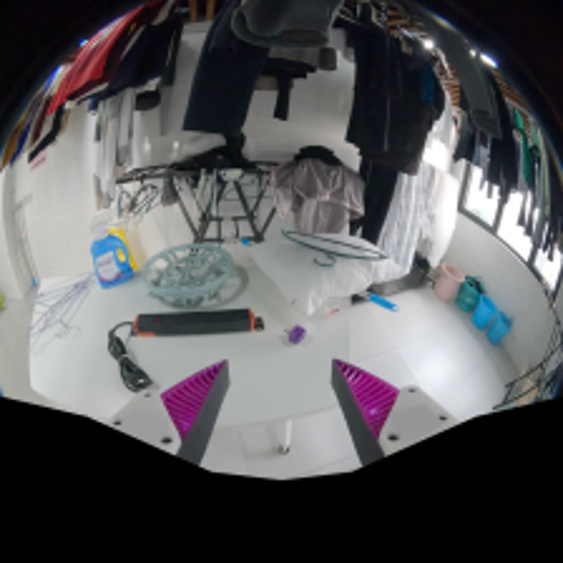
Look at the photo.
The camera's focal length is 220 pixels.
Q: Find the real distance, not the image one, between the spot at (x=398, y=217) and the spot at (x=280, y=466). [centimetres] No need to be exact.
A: 191 cm.
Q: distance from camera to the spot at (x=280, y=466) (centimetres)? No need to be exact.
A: 85 cm.
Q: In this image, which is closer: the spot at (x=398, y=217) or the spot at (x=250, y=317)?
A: The spot at (x=250, y=317).
